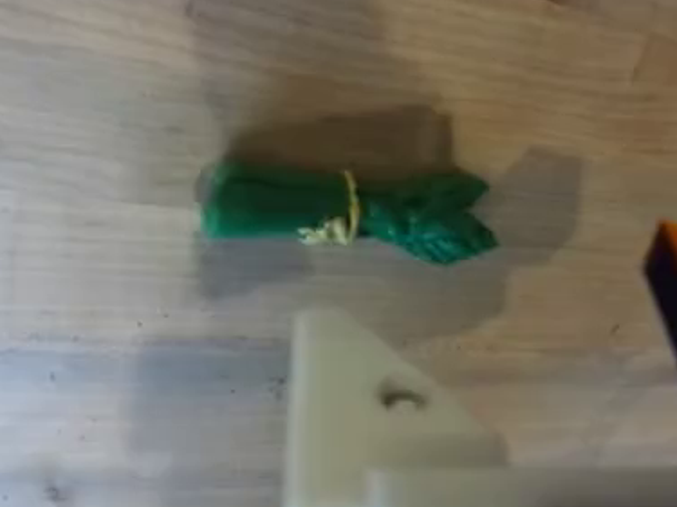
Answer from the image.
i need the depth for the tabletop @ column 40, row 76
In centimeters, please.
20.0
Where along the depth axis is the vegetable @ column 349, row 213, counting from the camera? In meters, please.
0.220
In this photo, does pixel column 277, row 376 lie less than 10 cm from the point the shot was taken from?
No
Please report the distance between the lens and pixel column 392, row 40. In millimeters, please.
227
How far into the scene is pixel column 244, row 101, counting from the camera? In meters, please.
0.219
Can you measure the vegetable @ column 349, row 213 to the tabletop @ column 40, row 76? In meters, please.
0.100
